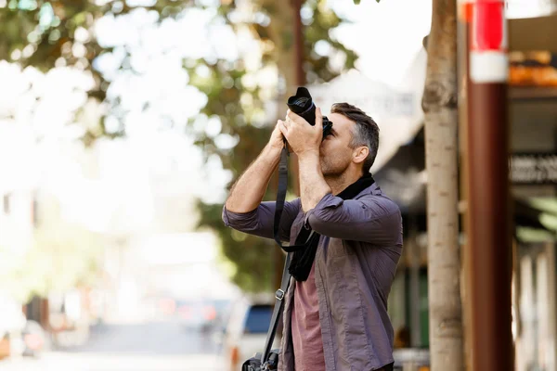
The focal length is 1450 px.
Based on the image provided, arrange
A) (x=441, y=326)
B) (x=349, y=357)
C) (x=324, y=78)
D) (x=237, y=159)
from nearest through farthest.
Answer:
(x=349, y=357) → (x=441, y=326) → (x=324, y=78) → (x=237, y=159)

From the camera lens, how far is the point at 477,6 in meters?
4.15

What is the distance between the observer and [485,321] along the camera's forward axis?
4.01 meters

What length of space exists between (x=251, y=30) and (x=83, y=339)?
5394 centimetres

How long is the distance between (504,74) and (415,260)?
1754cm

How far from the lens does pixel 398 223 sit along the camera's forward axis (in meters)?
5.48

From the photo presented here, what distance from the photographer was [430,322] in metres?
7.48

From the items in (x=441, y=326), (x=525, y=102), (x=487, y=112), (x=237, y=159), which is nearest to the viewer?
(x=487, y=112)

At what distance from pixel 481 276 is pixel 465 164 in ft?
1.32

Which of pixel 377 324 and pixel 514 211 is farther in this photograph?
pixel 514 211

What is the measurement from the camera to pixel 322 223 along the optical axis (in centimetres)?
513

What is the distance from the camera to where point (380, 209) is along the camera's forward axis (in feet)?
17.7

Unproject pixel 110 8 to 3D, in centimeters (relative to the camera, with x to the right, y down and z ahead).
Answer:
(-179, -189, 1548)

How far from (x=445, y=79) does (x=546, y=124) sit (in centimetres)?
1205

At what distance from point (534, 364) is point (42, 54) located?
10.6 meters

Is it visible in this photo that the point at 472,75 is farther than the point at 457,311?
No

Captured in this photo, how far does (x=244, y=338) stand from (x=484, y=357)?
51.2ft

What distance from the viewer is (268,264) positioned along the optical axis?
46.9m

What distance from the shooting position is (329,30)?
20.1 metres

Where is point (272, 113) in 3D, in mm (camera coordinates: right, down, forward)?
(-100, -1188, 23866)

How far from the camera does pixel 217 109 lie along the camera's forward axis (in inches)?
862

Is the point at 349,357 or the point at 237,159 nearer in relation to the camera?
the point at 349,357

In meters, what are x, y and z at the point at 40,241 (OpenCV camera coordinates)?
(-10.30, 2.43, 62.56)
